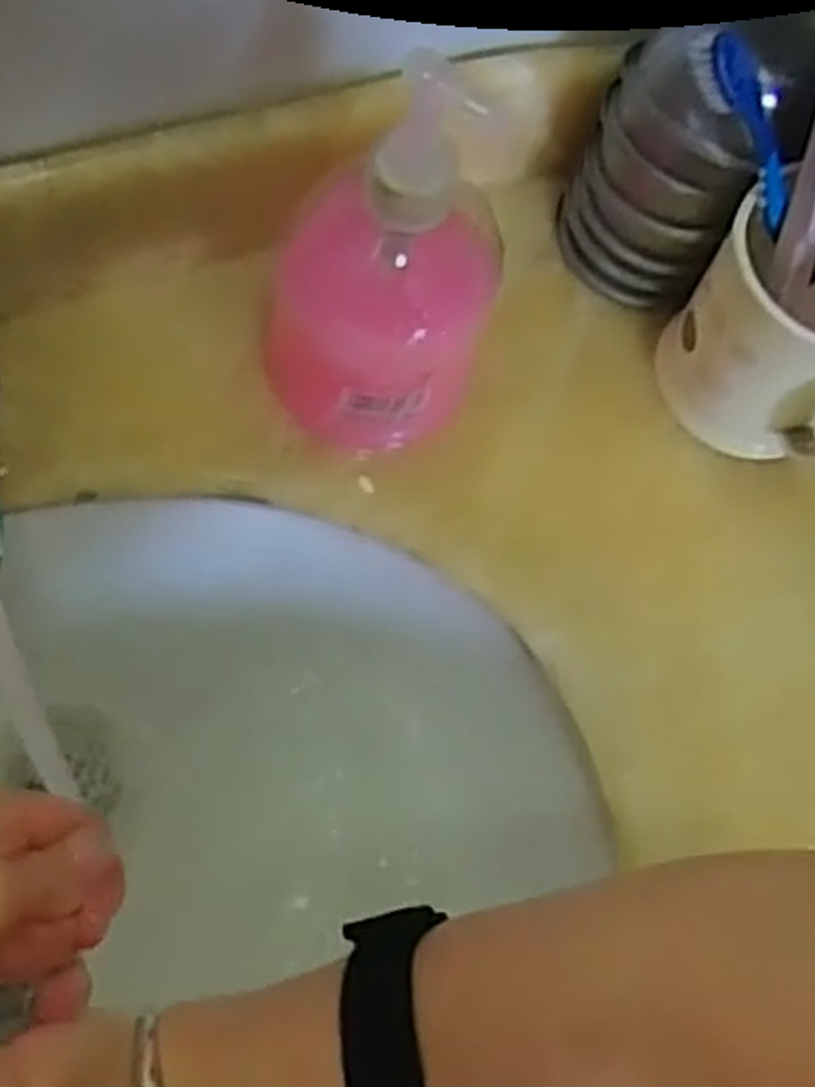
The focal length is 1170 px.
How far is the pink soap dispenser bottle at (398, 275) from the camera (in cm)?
43.2
